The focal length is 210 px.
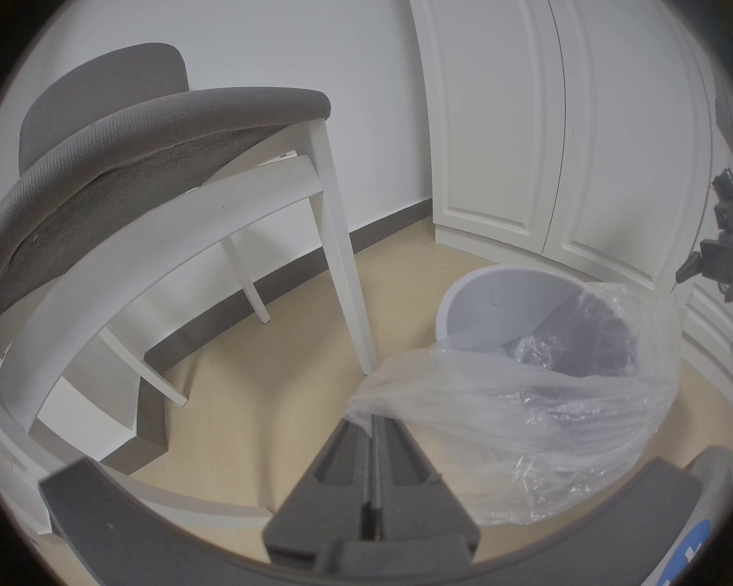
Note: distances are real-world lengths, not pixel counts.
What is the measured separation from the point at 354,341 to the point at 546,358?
27.9 centimetres

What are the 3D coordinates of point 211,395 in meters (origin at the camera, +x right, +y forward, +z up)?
(-0.380, 0.405, -0.248)

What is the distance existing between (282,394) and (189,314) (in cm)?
38.1

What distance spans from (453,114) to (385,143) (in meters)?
0.31

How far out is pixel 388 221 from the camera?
0.89 meters

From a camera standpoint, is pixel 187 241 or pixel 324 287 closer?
pixel 187 241

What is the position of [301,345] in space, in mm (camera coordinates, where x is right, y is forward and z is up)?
(-163, 500, -131)

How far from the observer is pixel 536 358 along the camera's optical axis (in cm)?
21.2

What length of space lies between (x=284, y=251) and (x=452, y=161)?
0.60 meters

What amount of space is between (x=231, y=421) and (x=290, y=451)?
164 mm

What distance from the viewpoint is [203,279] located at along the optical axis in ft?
1.62

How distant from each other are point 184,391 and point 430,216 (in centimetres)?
123.8

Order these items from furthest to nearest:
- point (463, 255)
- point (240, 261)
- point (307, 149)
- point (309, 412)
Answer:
point (463, 255) > point (240, 261) > point (309, 412) > point (307, 149)

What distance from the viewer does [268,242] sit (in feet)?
1.94

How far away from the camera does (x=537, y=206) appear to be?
43.7cm

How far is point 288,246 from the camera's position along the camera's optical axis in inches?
25.16

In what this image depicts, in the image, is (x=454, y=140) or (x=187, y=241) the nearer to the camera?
(x=187, y=241)

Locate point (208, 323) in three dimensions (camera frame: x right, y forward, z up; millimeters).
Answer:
(-480, 536, -90)

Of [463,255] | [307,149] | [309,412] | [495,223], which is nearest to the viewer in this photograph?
[307,149]

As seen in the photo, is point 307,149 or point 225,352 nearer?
point 307,149

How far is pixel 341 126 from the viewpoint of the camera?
0.58m

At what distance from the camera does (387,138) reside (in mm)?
706

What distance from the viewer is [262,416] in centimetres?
35.9
